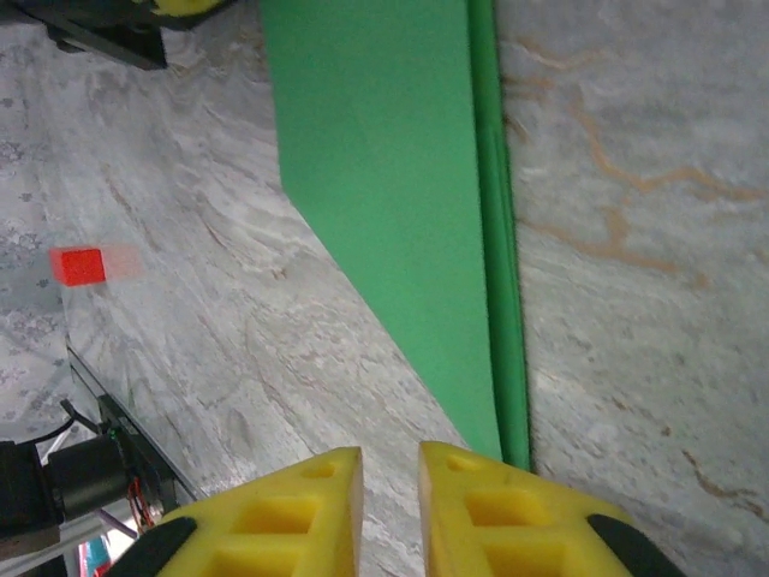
**Estimate depth: the small red block @ [78, 265]. In mm, please. A rough figure will do.**
401 mm.

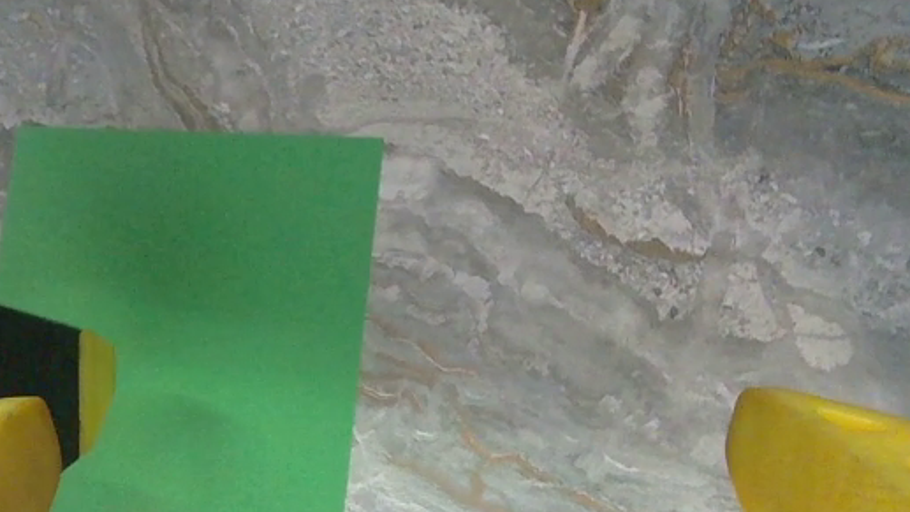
**Estimate depth: the green paper @ [213, 254]. In mm, please. A rough figure will do.**
261 mm.

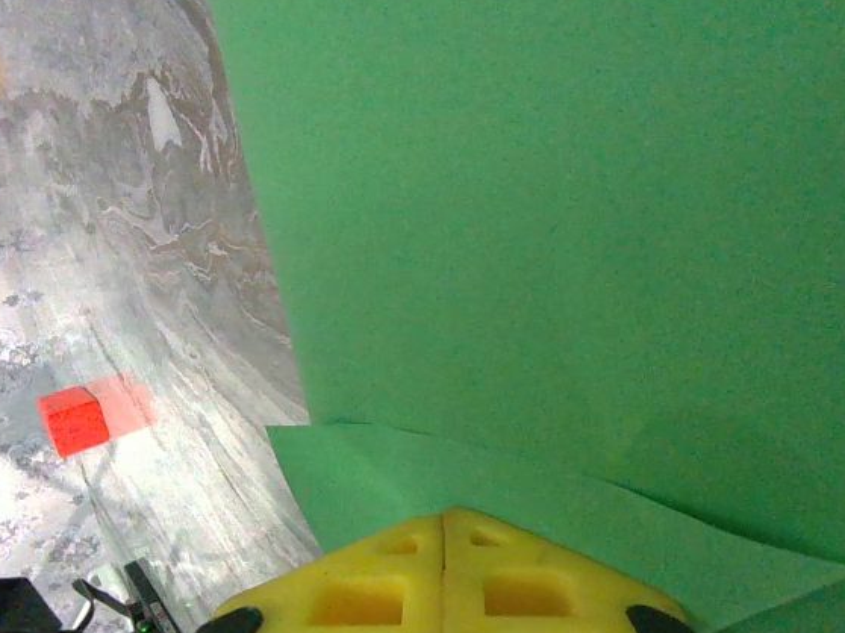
**Estimate depth: the small red block @ [70, 412]. In mm, please. A rough figure will do.**
378 mm.

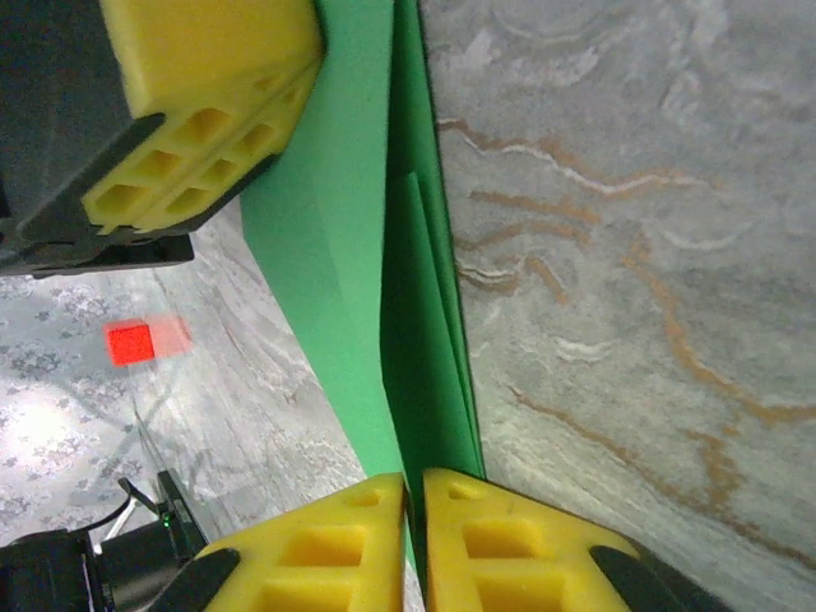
**Estimate depth: the small red block @ [129, 341]. In mm, please. A rough figure will do.**
405 mm.

